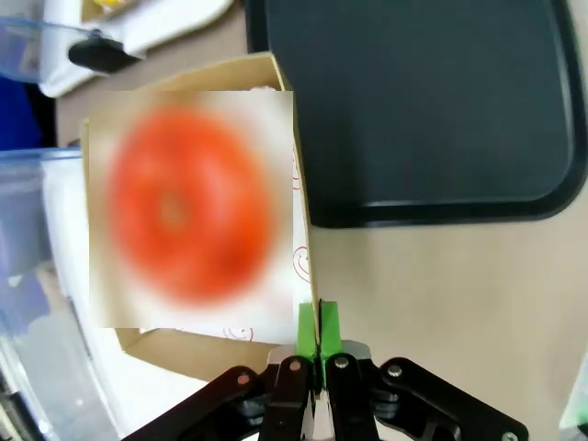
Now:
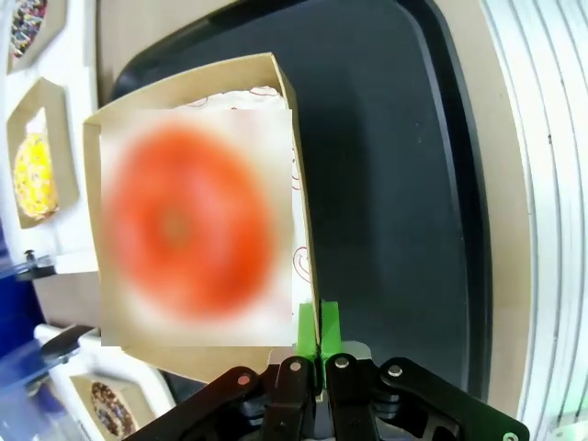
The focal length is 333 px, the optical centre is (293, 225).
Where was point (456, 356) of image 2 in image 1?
[554, 100]
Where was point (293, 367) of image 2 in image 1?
on the gripper
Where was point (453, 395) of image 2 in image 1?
on the gripper
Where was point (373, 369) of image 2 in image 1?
on the gripper
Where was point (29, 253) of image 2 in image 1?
[96, 31]
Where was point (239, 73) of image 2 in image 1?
moved
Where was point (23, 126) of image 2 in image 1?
out of view
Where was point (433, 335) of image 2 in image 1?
[535, 77]
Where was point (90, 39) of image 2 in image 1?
out of view
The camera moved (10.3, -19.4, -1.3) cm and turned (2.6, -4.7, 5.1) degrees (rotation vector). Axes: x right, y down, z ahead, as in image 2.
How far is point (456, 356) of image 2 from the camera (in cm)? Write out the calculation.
Match in image 1: (554, 100)
Lens distortion: too large to triangulate
Depth by eye ≈ 19.0 cm
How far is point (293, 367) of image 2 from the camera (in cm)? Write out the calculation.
Match in image 1: it moves with the camera, so can't triangulate
Depth by eye ≈ 10.0 cm
